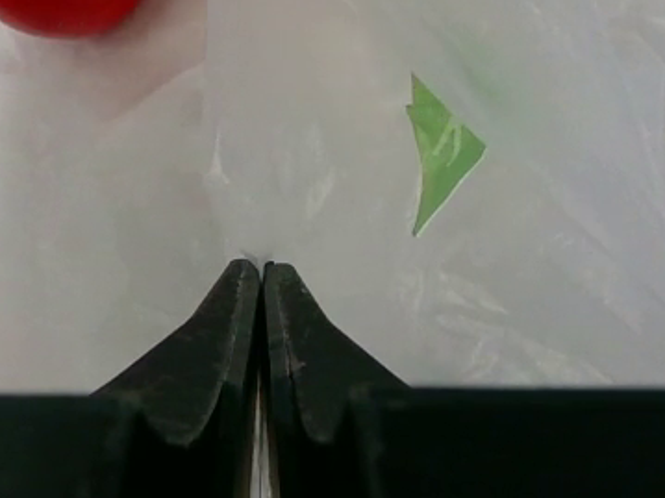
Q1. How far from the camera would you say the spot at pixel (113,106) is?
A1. 281 millimeters.

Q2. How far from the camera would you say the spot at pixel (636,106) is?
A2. 198 millimeters.

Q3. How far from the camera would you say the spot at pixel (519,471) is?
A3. 33 millimeters.

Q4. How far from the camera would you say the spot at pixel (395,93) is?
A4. 225 millimeters.

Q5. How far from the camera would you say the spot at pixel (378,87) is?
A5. 228 millimeters.

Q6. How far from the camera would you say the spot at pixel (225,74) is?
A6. 251 millimeters.

